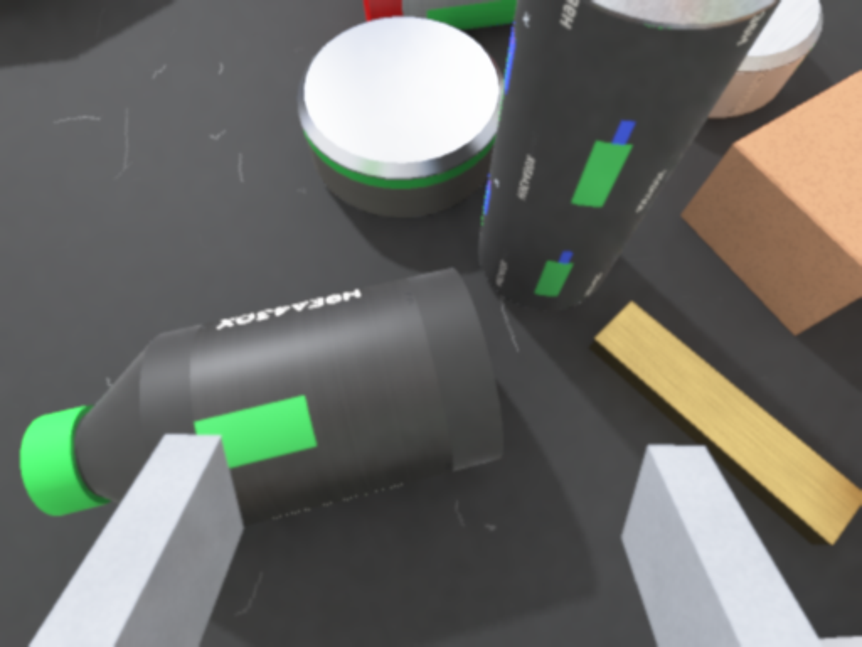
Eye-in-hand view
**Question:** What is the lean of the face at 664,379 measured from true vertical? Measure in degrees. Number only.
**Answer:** 90

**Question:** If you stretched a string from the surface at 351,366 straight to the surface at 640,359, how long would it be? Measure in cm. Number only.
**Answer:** 11.3

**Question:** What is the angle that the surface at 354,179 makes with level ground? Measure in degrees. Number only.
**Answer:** 90

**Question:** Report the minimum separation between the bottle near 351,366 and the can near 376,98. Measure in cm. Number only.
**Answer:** 4.5

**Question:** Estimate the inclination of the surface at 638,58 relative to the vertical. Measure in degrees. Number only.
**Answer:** 0

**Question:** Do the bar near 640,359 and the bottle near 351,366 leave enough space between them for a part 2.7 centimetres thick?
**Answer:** yes

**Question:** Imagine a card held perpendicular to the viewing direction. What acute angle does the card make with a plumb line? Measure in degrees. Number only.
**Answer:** 67

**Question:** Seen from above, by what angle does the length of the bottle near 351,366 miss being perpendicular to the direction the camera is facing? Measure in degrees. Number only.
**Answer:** 14

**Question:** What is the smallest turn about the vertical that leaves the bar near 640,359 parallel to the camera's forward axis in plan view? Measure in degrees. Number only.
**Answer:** 44

